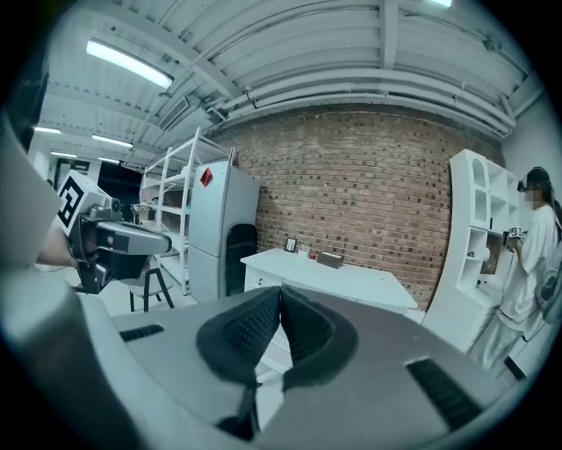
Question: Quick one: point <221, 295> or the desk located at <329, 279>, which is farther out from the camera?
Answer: point <221, 295>

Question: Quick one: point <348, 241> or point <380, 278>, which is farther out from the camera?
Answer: point <348, 241>

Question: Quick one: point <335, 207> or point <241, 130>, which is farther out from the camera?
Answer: point <241, 130>

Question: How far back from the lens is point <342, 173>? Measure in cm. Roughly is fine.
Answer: 117

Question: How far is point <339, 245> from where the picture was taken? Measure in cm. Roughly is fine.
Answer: 119

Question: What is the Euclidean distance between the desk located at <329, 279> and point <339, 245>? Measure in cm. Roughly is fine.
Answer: 48

